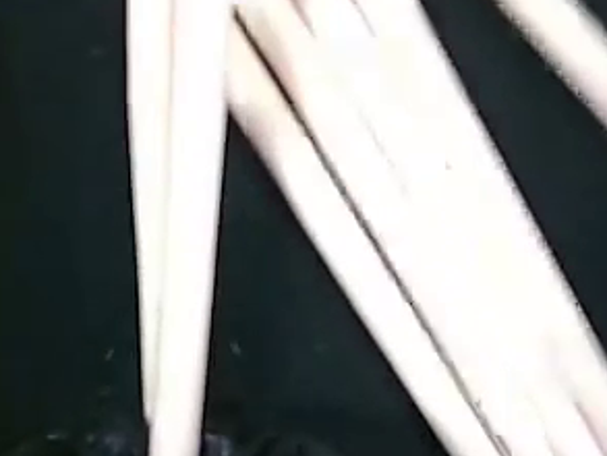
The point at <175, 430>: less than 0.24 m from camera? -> Yes.
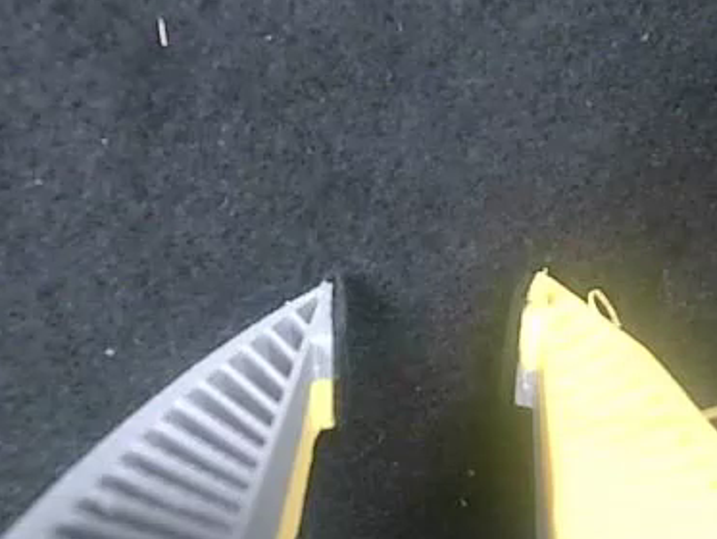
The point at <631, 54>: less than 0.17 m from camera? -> Yes.
